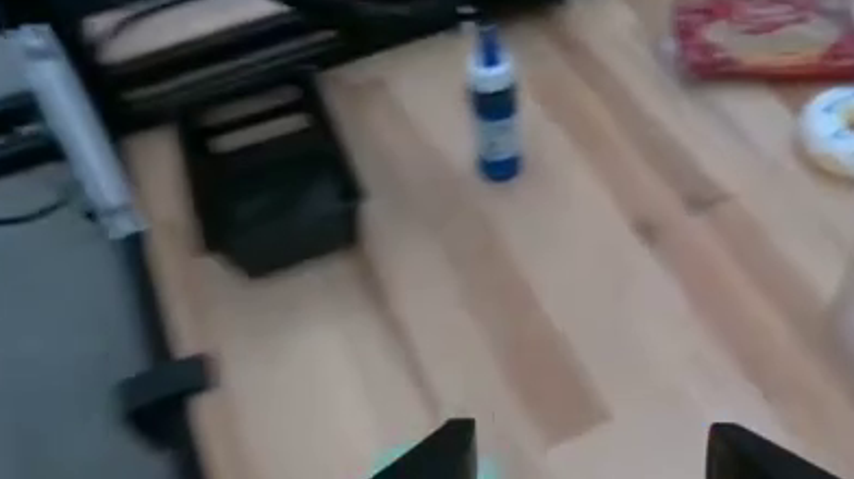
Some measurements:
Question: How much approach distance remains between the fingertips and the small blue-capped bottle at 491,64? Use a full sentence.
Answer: Along the tool axis, the small blue-capped bottle at 491,64 sits beyond the tool tip by 41.1 cm.

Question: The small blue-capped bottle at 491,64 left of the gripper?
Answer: Yes.

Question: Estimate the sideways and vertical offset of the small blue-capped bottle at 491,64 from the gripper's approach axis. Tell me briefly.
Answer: Shift 3.7 cm to the left and 5.7 cm up.

